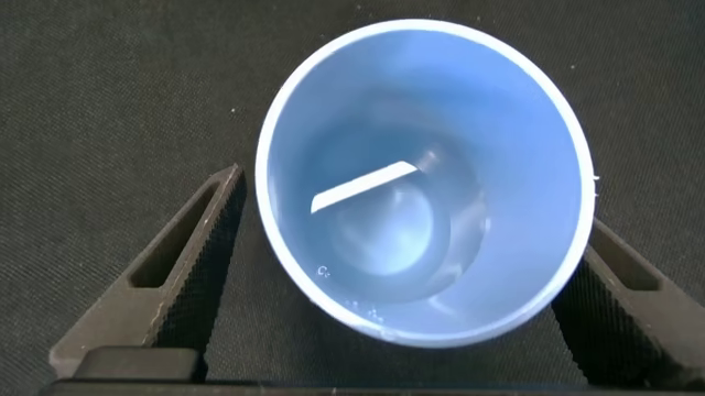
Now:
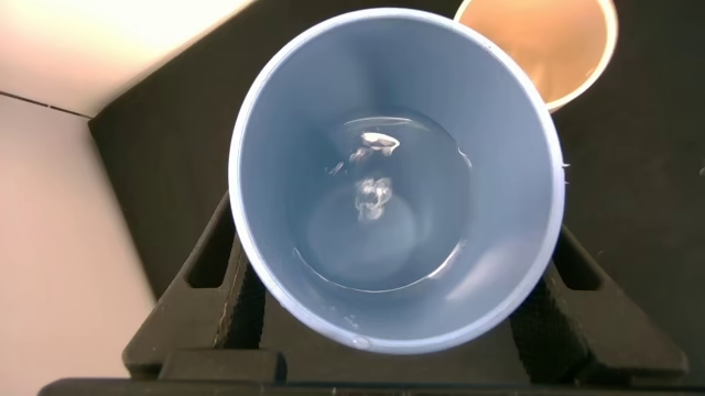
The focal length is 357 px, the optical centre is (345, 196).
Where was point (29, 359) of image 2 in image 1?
out of view
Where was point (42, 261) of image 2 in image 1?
out of view
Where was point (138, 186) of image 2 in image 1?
out of view
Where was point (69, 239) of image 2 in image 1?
out of view
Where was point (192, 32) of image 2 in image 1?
out of view
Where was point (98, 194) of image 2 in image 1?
out of view
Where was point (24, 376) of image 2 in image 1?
out of view
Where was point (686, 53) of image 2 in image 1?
out of view
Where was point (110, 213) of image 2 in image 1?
out of view
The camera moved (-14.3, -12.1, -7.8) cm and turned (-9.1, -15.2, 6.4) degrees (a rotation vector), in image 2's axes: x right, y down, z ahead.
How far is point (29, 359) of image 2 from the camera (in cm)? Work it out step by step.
In image 1: out of view, so can't triangulate
Depth by eye ≈ 25.5 cm
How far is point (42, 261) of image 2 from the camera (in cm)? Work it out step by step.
In image 1: out of view, so can't triangulate
Depth by eye ≈ 29.3 cm
